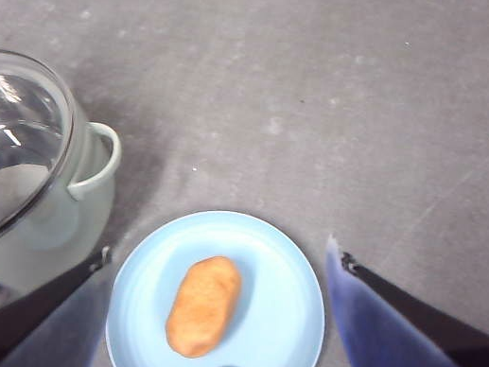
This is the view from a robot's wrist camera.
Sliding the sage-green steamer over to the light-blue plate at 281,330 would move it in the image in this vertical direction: down.
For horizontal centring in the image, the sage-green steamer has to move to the right.
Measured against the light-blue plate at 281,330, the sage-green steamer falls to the left in the image.
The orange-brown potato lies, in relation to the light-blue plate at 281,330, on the left side of it in the image.
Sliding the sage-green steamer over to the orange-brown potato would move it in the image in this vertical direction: down.
